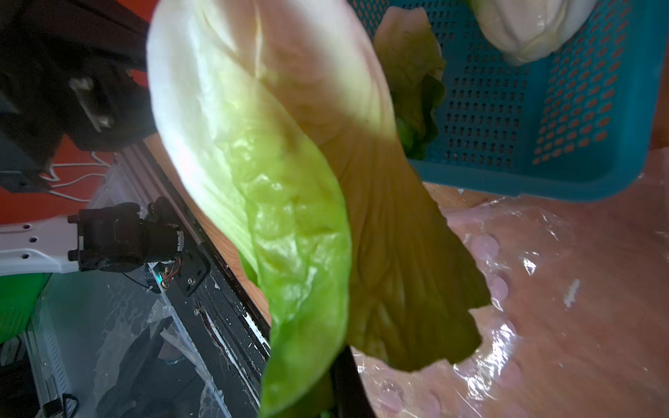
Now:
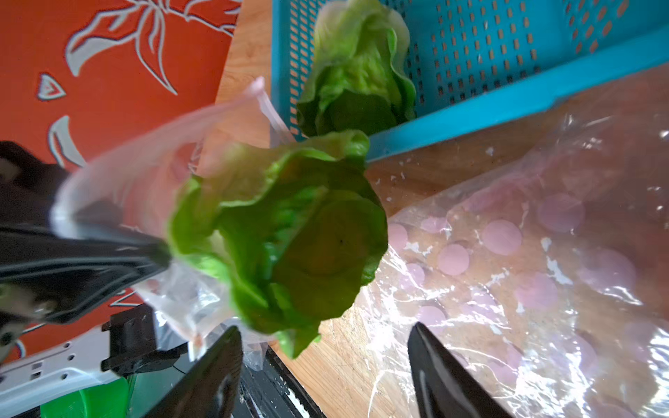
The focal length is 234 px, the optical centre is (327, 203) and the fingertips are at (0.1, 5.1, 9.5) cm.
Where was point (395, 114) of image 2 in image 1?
[414, 140]
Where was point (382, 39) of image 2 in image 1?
[428, 93]
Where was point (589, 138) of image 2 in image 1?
[517, 210]
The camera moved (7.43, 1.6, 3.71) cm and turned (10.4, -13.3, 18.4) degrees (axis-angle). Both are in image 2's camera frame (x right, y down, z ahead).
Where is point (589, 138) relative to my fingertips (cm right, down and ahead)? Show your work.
In image 1: (517, 210)
Lens distortion: small
Corrected for the turn = (517, 210) rotated by (-10.4, 13.3, -18.4) degrees = (626, 173)
Shift in x = 626 - 589 = 37 px
Pixels from centre = 626 - 327 = 299 px
Depth = (focal length * move right - pixels from centre * move ahead) / shift = (234 * 7.43 - 299 * 3.71) / 37 = (1738.62 - 1109.29) / 37 = 629.33 / 37 = 17.0 cm
Right of the camera: about 19.1 cm
Down from the camera: about -4.4 cm
From the fingertips = (right, down, depth) - fingertips = (19.1, -4.4, 17.0) - (0.1, 5.1, 9.5) = (19.0, -9.5, 7.5) cm
Between the fingers? no
